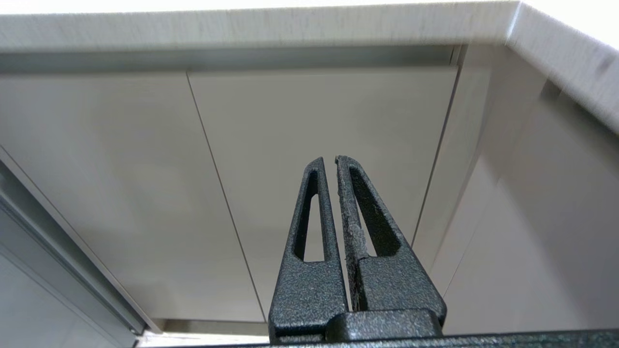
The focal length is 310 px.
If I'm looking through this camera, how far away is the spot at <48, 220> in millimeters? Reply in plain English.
It's roughly 556 mm from the lens.
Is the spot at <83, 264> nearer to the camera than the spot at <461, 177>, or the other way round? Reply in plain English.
The spot at <461, 177>.
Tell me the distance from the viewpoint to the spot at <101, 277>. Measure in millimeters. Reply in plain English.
Approximately 686 mm.
